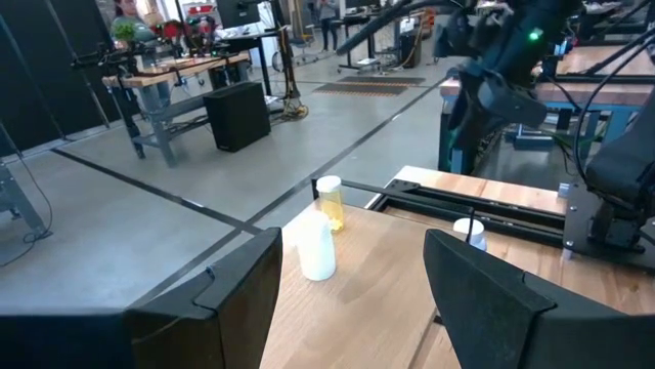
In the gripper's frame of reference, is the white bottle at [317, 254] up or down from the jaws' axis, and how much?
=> down 10.6 cm
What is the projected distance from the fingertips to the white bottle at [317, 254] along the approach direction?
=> 16.8 cm
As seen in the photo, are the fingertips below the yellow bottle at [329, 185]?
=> yep
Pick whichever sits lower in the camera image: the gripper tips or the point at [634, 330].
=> the point at [634, 330]
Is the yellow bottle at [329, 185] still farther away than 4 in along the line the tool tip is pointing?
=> yep
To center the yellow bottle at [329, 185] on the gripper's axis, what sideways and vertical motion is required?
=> left 1.2 cm, down 6.5 cm
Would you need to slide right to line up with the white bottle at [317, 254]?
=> nope
